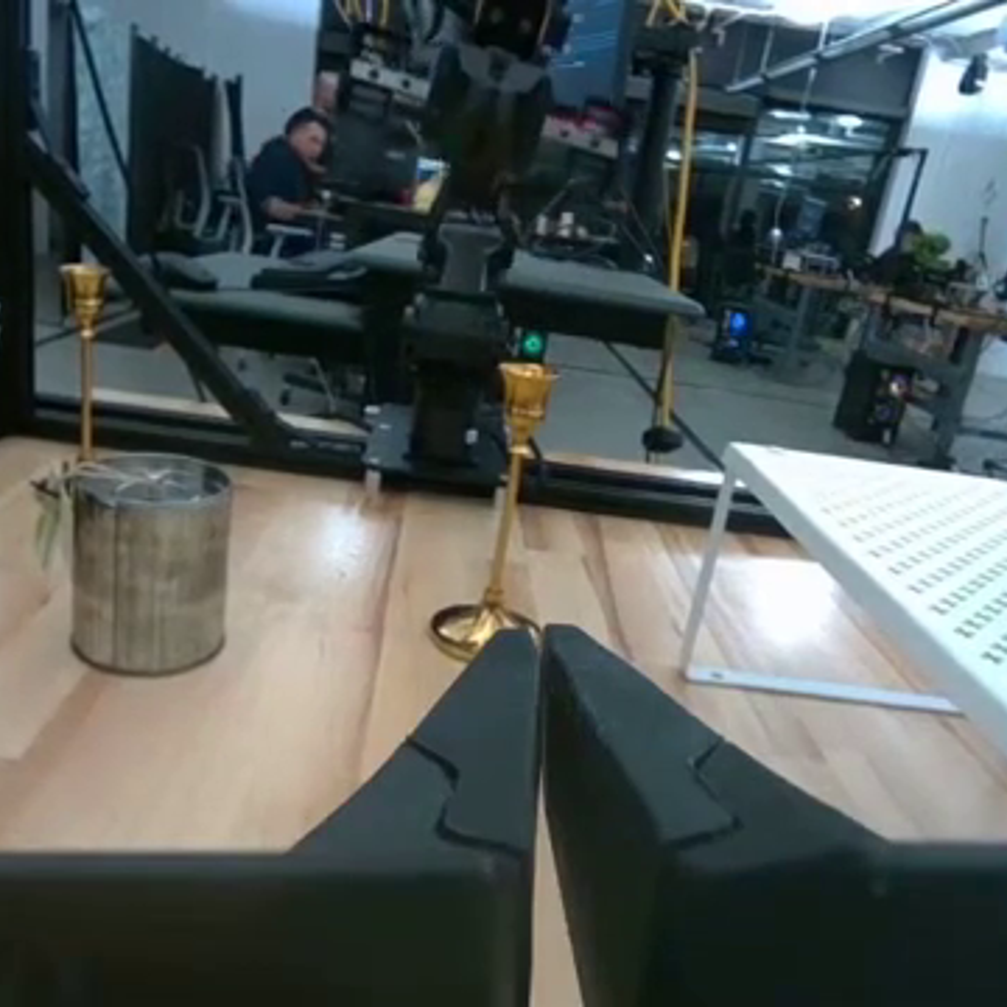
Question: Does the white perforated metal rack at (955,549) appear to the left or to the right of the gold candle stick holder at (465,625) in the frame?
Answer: Right.

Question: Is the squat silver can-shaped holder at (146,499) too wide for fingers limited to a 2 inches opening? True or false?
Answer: True.

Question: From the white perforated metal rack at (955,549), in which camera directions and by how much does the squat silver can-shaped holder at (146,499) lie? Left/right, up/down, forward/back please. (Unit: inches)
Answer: 13.6 inches left, then 0.8 inches up, then 2.3 inches forward.

